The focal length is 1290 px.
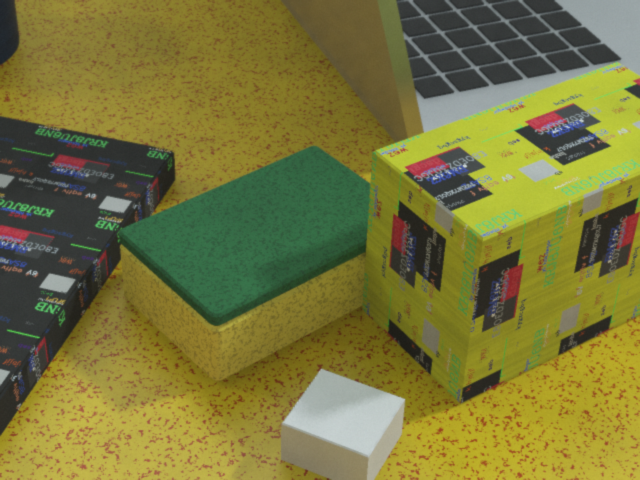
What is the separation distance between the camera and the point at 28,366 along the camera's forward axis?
46.6 centimetres

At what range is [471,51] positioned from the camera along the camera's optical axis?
2.146 feet

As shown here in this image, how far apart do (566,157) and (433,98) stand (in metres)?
0.16

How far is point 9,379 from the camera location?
0.46 meters

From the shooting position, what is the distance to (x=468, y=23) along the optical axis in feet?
2.23

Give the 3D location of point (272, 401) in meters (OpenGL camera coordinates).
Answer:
(-0.017, -0.059, -0.472)

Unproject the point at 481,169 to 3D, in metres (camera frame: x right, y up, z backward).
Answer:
(0.057, 0.025, -0.458)

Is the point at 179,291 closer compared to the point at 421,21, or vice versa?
the point at 179,291

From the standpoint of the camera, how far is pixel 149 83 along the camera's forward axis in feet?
2.12

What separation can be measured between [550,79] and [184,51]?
0.19 metres

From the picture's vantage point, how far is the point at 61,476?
44.1cm

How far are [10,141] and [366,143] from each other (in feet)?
0.54

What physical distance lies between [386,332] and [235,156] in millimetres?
137

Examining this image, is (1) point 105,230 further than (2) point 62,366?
Yes

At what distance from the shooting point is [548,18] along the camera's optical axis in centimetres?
68.4

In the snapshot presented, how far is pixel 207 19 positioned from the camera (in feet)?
2.29

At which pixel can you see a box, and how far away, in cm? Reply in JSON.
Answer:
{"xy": [509, 232], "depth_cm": 43.3}

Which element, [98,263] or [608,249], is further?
[98,263]
